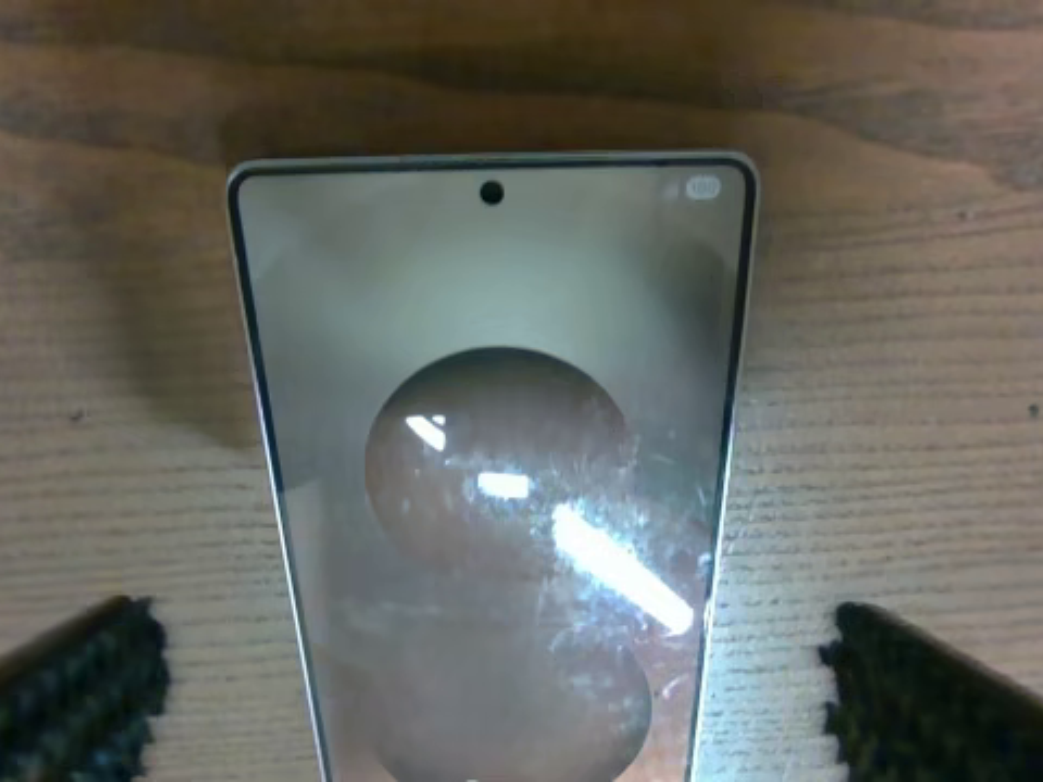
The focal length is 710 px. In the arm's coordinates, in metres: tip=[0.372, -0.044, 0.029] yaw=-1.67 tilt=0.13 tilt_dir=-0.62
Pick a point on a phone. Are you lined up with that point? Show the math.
Phone: pixel (496, 294)
Spot straight below the gripper: (492, 515)
Gap right in the image ~ 0.000 m
Gap up in the image ~ 0.041 m
Image right, in the arm's axes = (cos(yaw), sin(yaw)) = (cos(-1.67), sin(-1.67)) = (-0.099, -0.995)
Image up, in the arm's axes = (-sin(yaw), cos(yaw)) = (0.995, -0.099)
Move = gap right * image right + gap up * image up = 0.000 * (-0.099, -0.995) + 0.041 * (0.995, -0.099) = (0.041, -0.004) m
New position = tip + move = (0.372, -0.044) + (0.041, -0.004) = (0.413, -0.048) m
Distance to move = sqrt(0.041**2 + (-0.004)**2) = 0.041 m
Lined up (within 0.02 m)? 0.041 >= 0.02, so no
